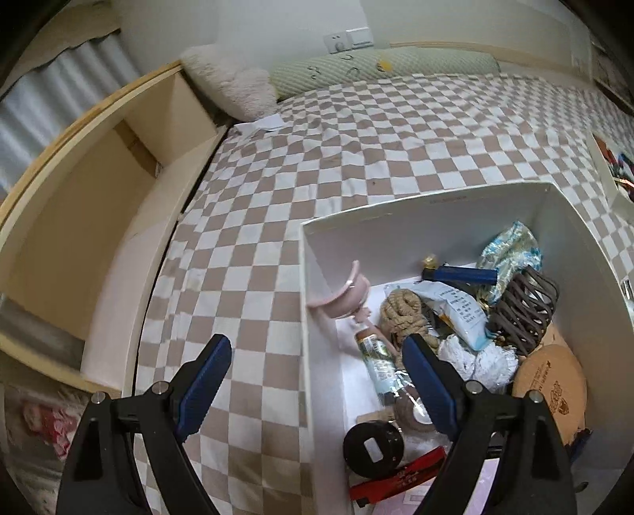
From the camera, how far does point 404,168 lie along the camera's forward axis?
348 millimetres

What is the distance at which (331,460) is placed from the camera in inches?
4.82

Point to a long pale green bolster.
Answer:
[380, 65]

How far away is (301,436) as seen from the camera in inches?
7.69

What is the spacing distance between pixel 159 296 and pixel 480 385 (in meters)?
0.405

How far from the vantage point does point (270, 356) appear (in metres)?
0.251

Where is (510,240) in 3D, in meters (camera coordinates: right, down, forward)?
(0.198, -0.032, 0.186)

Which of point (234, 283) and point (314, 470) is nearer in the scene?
point (314, 470)

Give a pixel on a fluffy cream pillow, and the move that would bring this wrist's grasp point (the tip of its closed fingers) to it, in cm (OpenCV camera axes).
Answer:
(234, 89), offset (-21.5, -52.4, 36.0)

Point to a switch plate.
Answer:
(353, 38)

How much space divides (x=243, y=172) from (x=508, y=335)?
1.680 feet

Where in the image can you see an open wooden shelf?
(79, 198)

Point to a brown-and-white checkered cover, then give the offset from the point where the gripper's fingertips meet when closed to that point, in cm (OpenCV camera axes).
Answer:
(356,158), offset (7.3, -23.1, 25.5)

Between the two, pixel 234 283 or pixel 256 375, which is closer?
pixel 256 375

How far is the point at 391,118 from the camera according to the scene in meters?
0.447

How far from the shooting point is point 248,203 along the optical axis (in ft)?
1.309

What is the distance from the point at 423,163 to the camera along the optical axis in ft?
1.131

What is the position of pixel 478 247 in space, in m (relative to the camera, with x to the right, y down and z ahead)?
(0.176, -0.026, 0.219)

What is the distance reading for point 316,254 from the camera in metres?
0.217

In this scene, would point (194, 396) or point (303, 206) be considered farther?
point (303, 206)

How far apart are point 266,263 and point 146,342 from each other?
22.3 cm

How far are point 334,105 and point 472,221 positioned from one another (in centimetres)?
52.9
